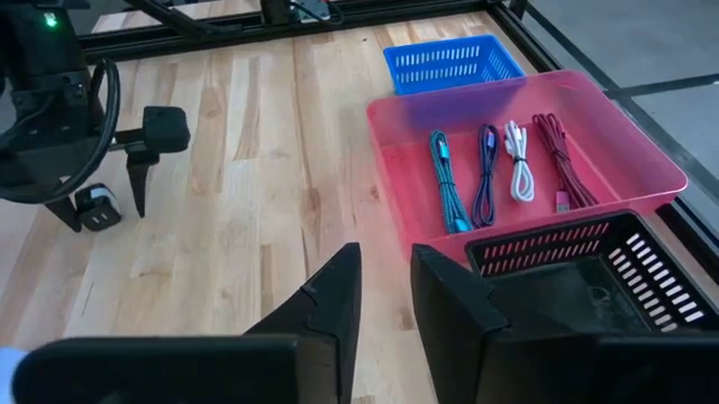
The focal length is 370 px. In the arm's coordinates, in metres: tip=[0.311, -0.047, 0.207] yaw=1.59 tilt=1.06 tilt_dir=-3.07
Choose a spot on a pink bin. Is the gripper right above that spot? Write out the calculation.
Pink bin: at (635, 180)
Spot straight below the gripper: below the picture
Gap right in the picture ≈ 0.248 m
Gap up in the picture ≈ 0.190 m
Picture right, in the arm's axes = (cos(yaw), sin(yaw)) = (cos(1.59), sin(1.59)) = (-0.019, 1.000)
Picture up, in the arm's axes = (-sin(yaw), cos(yaw)) = (-1.000, -0.019)
Move = gap right · picture right + gap up · picture up = 0.248 · (-0.019, 1.000) + 0.190 · (-1.000, -0.019) = (-0.195, 0.244) m
New position = tip + move = (0.311, -0.047) + (-0.195, 0.244) = (0.116, 0.197) m
Distance to move = √((-0.195)² + 0.244²) = 0.312 m
Lined up (within 0.02 m)? 0.312 ≥ 0.02, so no
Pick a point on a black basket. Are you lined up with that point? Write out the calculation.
Black basket: at (590, 268)
Spot straight below the gripper: below the picture
Gap right in the picture ≈ 0.183 m
Gap up in the picture ≈ 0.110 m
Picture right, in the arm's axes = (cos(yaw), sin(yaw)) = (cos(1.59), sin(1.59)) = (-0.019, 1.000)
Picture up, in the arm's axes = (-sin(yaw), cos(yaw)) = (-1.000, -0.019)
Move = gap right · picture right + gap up · picture up = 0.183 · (-0.019, 1.000) + 0.110 · (-1.000, -0.019) = (-0.113, 0.181) m
New position = tip + move = (0.311, -0.047) + (-0.113, 0.181) = (0.198, 0.134) m
Distance to move = √((-0.113)² + 0.181²) = 0.213 m
Lined up (within 0.02 m)? 0.213 ≥ 0.02, so no
